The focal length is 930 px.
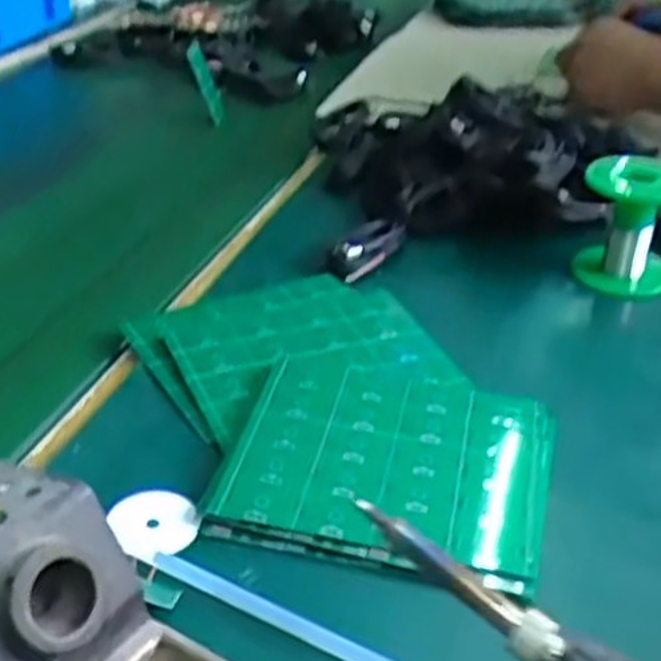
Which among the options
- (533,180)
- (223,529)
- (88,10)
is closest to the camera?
(223,529)

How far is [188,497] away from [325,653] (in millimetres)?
106

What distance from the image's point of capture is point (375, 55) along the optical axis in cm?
107.7

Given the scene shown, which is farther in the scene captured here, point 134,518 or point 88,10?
point 88,10

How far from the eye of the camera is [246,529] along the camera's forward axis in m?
0.40

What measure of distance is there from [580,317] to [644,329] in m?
0.04

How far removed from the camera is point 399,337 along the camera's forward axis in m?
0.54

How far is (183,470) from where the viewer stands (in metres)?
0.44

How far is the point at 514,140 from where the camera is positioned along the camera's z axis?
0.69 m

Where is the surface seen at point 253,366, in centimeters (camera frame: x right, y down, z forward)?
(-4.3, 2.0, 51.0)

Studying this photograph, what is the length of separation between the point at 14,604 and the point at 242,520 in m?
0.13

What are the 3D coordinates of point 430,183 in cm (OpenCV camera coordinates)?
(7.7, -11.3, 71.8)

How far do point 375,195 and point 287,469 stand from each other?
12.67 inches

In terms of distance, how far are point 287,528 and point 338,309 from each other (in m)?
0.20

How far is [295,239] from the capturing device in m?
0.66

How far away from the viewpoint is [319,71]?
113.1 centimetres

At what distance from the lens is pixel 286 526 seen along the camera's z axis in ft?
1.32

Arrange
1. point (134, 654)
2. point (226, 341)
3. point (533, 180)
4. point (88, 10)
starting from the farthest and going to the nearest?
point (88, 10)
point (533, 180)
point (226, 341)
point (134, 654)

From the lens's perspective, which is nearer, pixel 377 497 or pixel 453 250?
pixel 377 497

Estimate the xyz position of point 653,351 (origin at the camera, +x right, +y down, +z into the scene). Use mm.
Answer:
(206, 14, 585)

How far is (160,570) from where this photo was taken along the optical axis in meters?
0.38

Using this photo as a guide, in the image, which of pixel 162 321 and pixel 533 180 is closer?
pixel 162 321
